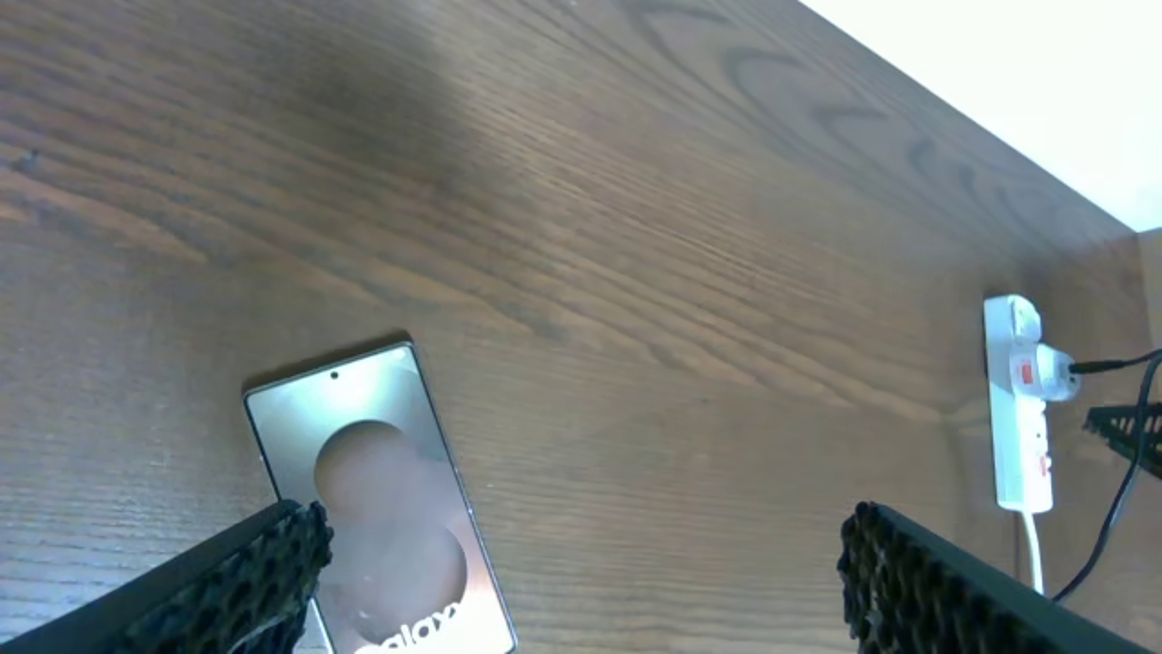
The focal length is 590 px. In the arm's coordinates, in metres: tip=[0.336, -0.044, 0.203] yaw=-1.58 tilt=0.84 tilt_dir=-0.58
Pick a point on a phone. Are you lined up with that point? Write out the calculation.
Phone: at (353, 444)
Going straight down, the gripper lands at: (348, 486)
Error right in the picture ≈ 0.001 m
Error up in the picture ≈ 0.019 m
Picture right, in the arm's axes = (cos(yaw), sin(yaw)) = (cos(-1.58), sin(-1.58)) = (-0.009, -1.000)
Picture up, in the arm's axes = (-sin(yaw), cos(yaw)) = (1.000, -0.009)
Move = error right × picture right + error up × picture up = 0.001 × (-0.009, -1.000) + 0.019 × (1.000, -0.009) = (0.019, -0.001) m
Target = tip + move = (0.336, -0.044) + (0.019, -0.001) = (0.355, -0.045) m
Length of the move = √(0.019² + (-0.001)²) = 0.019 m
Lined up (within 0.02 m)? 0.019 < 0.02, so yes
